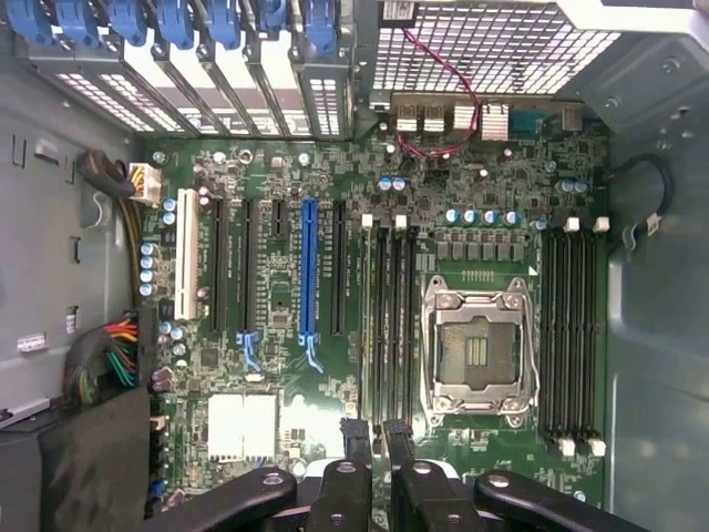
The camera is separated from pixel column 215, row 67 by 20.0 cm.
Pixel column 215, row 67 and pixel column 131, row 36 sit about 3.5 cm from each other.
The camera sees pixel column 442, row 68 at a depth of 23.5 cm.
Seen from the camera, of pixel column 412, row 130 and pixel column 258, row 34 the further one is pixel column 412, row 130.
